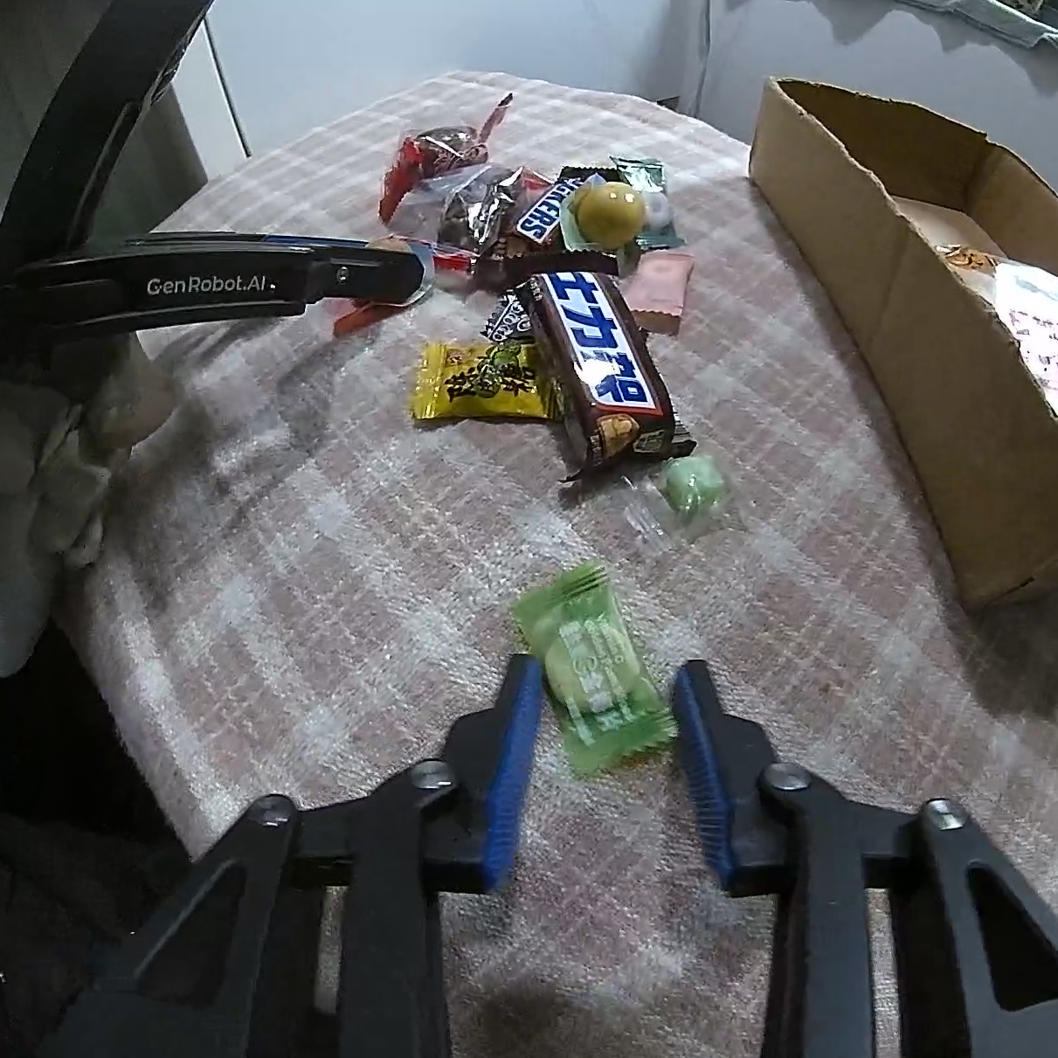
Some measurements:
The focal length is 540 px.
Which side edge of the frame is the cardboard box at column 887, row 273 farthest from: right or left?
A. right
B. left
B. left

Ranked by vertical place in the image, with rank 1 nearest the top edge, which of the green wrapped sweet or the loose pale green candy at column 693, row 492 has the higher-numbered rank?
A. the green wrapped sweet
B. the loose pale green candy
A. the green wrapped sweet

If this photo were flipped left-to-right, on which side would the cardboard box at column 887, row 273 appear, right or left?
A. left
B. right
A. left

